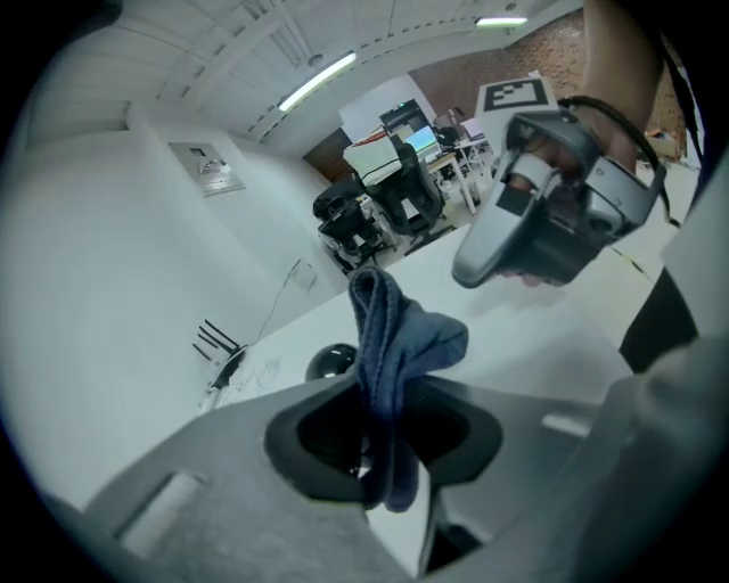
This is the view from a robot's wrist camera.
Question: What's the camera's distance to the surface at (299, 301)?
Answer: 1.19 metres

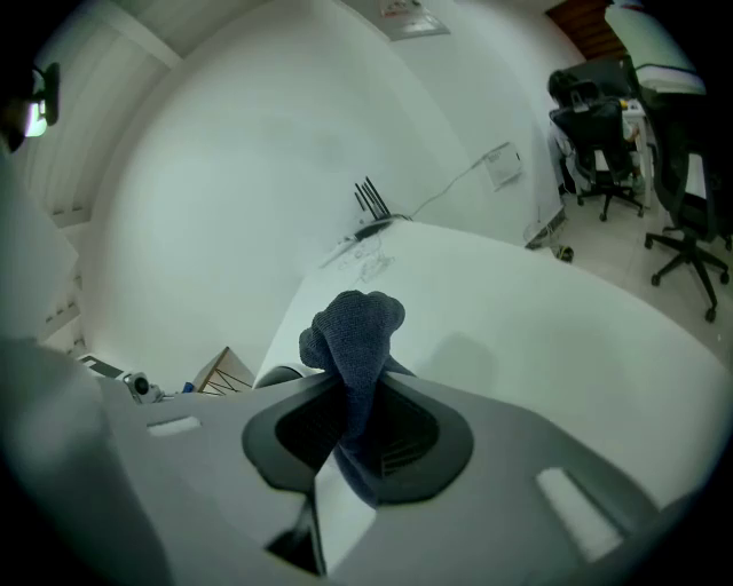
Question: What's the camera's distance to the surface at (297, 158)?
Answer: 0.77 metres

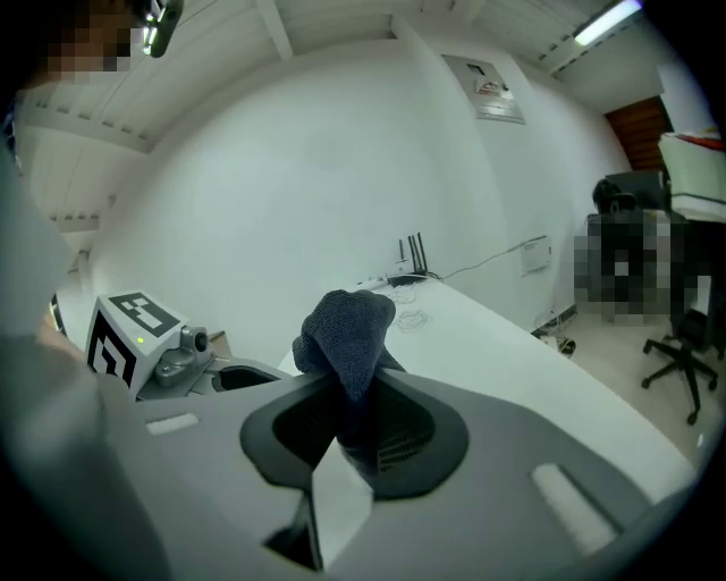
Question: What's the camera's distance to the surface at (311, 201)?
Answer: 0.94 metres

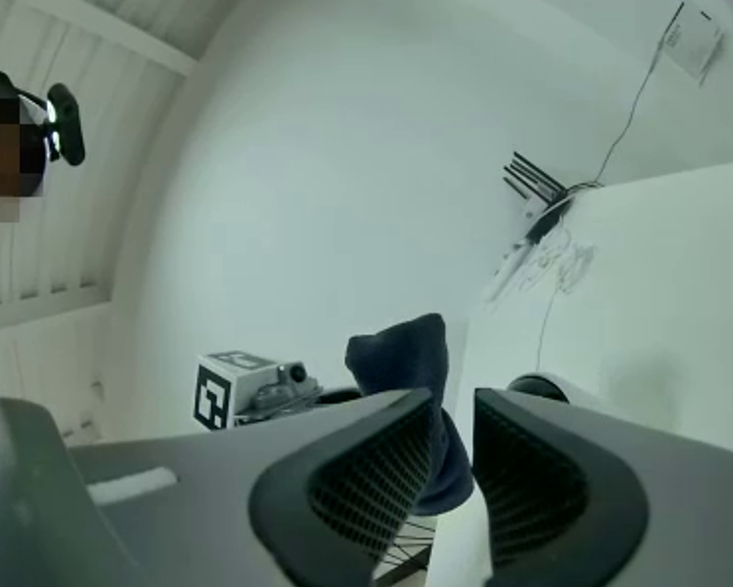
Question: What's the camera's distance to the surface at (229, 188)?
Answer: 1.39 metres

